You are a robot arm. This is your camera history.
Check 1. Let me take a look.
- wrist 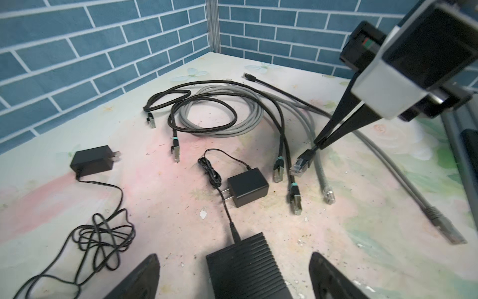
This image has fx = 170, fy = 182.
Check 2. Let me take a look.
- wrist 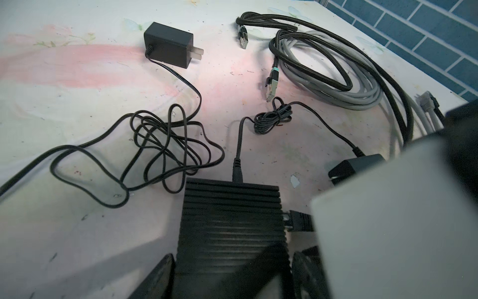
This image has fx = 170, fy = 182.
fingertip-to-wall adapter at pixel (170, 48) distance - 0.22 meters.
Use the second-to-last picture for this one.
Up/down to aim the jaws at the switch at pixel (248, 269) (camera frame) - Down.
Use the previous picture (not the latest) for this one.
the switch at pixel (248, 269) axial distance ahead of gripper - 0.04 meters.
